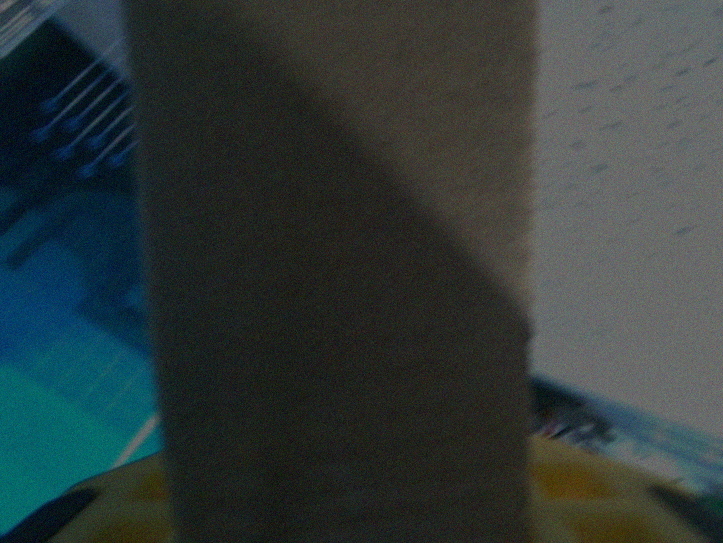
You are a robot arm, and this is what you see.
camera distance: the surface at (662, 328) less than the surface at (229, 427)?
no
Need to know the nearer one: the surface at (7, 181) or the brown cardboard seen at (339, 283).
the brown cardboard seen at (339, 283)
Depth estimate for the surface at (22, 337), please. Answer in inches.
24.5 inches
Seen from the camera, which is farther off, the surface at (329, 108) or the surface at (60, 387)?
the surface at (60, 387)
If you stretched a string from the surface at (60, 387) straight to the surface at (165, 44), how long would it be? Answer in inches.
29.6 inches
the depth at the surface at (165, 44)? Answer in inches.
1.8 inches
